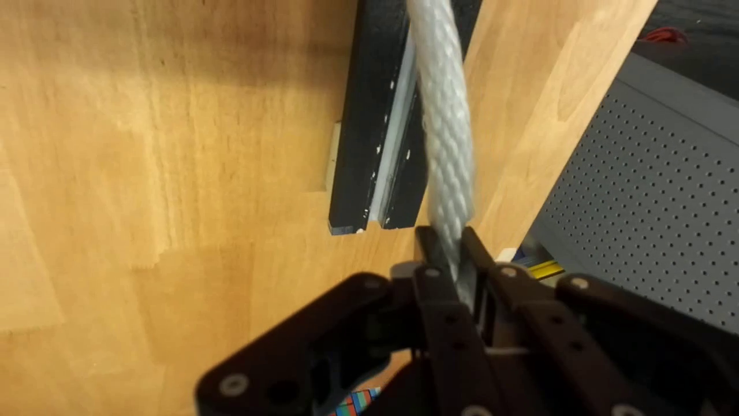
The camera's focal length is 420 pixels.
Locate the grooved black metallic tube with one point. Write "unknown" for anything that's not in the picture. column 370, row 115
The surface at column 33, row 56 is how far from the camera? around 23.5 centimetres
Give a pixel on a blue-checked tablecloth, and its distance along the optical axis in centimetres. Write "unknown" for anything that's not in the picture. unknown
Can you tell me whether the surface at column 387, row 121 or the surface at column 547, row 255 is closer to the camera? the surface at column 387, row 121
